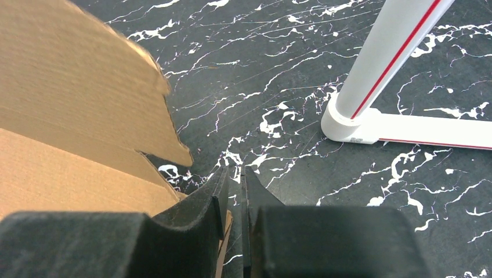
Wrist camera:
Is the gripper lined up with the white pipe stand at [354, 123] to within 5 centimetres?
Nope
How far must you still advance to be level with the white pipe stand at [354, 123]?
Approx. 5.8 centimetres
